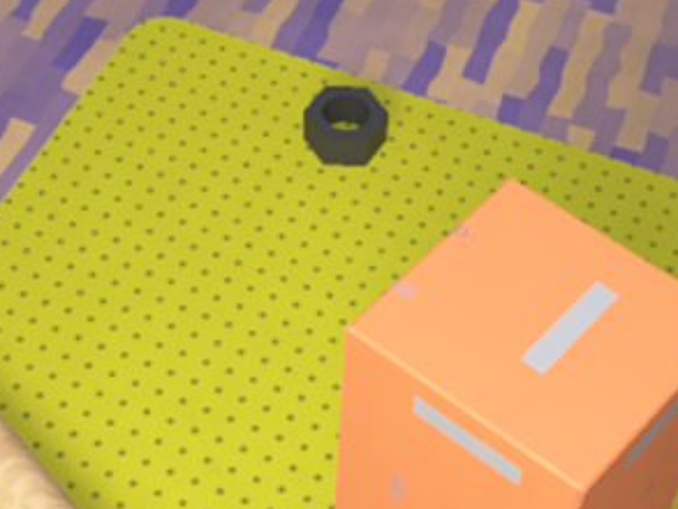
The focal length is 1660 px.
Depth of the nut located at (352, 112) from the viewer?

73.1 centimetres

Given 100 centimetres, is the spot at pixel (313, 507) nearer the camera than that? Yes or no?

yes

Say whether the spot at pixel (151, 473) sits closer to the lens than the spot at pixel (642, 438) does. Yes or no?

no

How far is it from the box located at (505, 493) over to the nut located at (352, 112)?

36.2 centimetres

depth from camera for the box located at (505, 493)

39.0 centimetres

